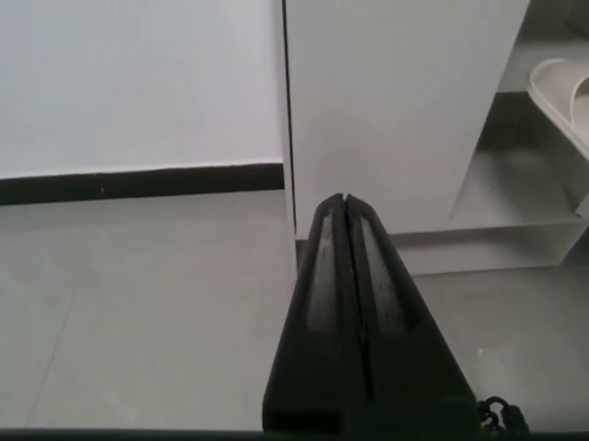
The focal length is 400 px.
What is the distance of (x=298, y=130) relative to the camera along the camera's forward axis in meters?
0.438

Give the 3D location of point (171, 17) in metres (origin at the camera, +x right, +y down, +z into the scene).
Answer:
(-0.179, -0.296, 0.583)

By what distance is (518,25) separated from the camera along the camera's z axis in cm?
36.7

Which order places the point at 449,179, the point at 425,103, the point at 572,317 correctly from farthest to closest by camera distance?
the point at 572,317 > the point at 449,179 > the point at 425,103

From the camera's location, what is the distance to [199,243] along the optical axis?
0.731 meters

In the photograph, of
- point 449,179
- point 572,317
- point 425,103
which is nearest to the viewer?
point 425,103

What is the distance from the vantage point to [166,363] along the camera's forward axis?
1.955ft

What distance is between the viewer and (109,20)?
0.581 metres

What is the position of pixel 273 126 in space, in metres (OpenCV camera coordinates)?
(-0.038, -0.168, 0.712)

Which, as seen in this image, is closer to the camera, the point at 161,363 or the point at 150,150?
the point at 161,363

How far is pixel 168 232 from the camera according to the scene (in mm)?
746

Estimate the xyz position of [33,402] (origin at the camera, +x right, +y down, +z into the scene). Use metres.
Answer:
(-0.371, 0.260, 0.566)

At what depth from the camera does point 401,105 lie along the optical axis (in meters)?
0.426

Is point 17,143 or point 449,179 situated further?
point 17,143

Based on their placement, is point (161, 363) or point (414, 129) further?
point (161, 363)

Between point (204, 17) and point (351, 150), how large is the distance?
0.316m

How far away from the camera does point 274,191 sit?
0.794 m

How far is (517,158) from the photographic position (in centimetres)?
66.4

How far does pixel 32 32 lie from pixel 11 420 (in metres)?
0.552

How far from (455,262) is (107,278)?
611 mm

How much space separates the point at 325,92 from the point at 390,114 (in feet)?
0.261

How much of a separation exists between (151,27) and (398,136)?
0.404 m

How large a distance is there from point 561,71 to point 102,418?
2.301ft
